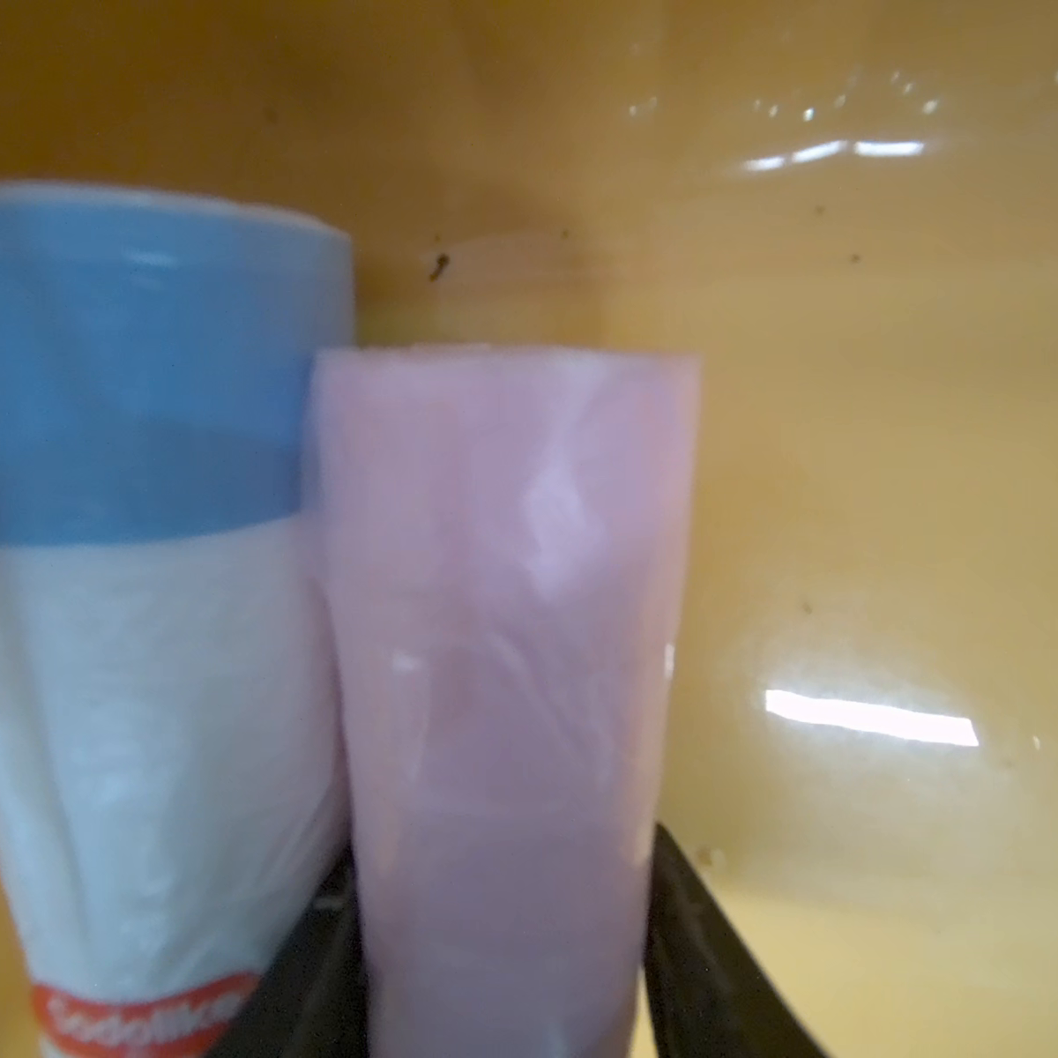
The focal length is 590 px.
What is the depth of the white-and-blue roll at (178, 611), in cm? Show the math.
Real size: about 7.6 cm
Opposite edges: (35, 185), (286, 932)
Size in pixels = sqrt((286 - 35)^2 + (932 - 185)^2) = 788 px
Distance from the camera = focal length * real size / size in pixels = 590 * 7.6 / 788 = 5.7 cm
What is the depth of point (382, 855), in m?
0.064
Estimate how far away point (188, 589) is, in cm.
5.9
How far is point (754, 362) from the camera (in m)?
0.081
